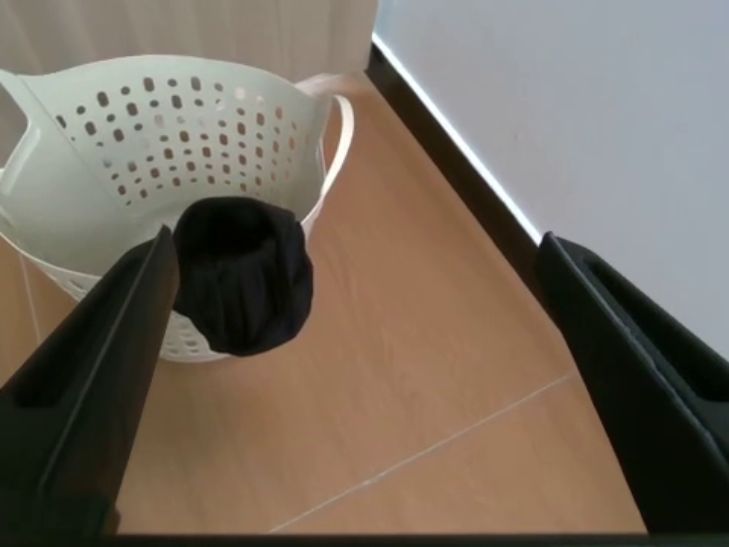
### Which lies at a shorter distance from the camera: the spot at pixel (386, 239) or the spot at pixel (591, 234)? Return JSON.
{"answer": "spot at pixel (591, 234)"}

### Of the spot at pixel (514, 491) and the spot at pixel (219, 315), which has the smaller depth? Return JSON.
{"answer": "spot at pixel (219, 315)"}

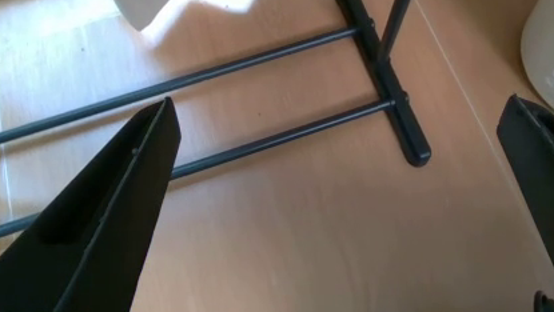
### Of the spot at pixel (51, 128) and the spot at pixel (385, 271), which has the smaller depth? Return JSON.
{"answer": "spot at pixel (385, 271)"}

